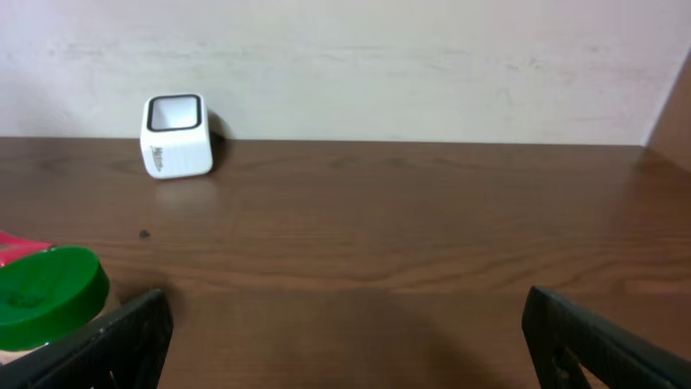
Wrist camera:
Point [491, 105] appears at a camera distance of 58.3 cm.
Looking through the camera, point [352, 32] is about 52.6 cm away.
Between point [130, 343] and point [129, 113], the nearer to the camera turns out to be point [130, 343].
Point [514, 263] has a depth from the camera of 35.1 cm.
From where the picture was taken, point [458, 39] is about 53.1 cm away.
